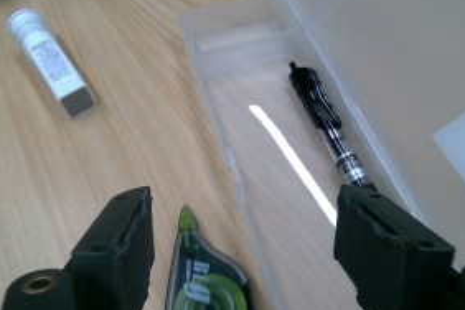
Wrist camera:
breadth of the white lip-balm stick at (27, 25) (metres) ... 0.018
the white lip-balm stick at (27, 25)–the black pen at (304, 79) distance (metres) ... 0.185
